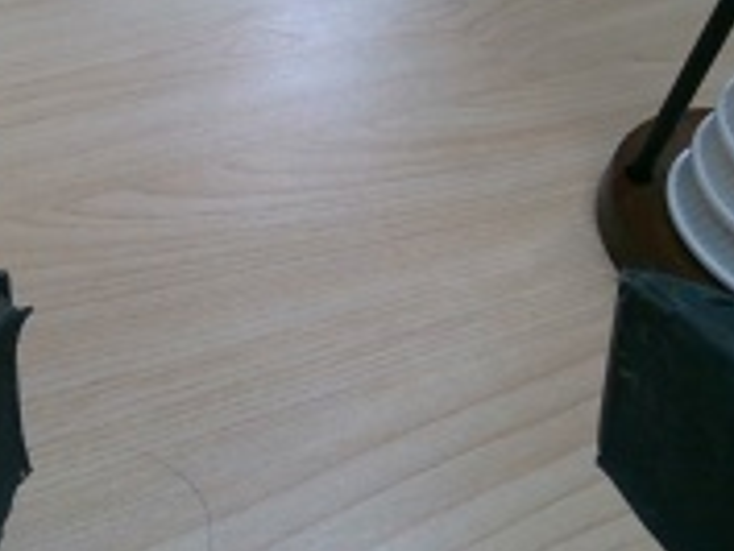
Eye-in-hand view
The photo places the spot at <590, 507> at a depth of 22.7 cm.
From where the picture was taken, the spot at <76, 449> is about 20.4 cm away.
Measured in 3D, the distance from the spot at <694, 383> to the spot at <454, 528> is 13.2 cm.
